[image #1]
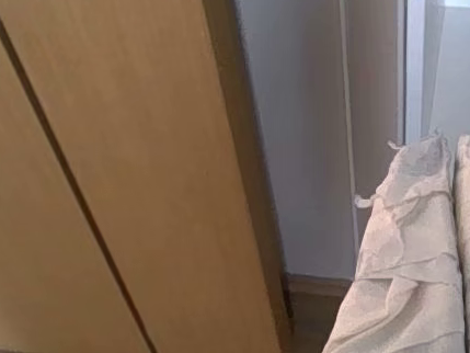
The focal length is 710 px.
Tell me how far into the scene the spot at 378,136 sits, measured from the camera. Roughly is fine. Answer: 27 inches
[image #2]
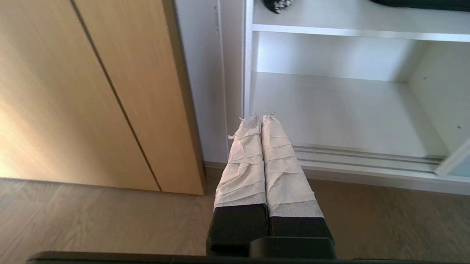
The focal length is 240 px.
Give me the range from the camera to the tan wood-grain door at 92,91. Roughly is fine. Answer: 21 inches
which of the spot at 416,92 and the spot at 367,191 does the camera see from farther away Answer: the spot at 416,92
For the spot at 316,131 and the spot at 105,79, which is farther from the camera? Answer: the spot at 316,131
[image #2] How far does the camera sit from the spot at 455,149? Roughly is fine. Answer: 33 inches
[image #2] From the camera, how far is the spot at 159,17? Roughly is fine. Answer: 15 inches
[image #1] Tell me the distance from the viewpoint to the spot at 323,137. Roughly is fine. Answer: 28 inches
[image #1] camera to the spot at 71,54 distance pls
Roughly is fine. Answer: 21 inches
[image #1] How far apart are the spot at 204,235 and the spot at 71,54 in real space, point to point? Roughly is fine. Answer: 8 inches
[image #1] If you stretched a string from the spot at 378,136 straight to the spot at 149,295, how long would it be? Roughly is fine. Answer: 11 inches
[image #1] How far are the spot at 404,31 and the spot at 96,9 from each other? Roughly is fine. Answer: 10 inches
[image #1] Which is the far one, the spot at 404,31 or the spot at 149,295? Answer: the spot at 149,295
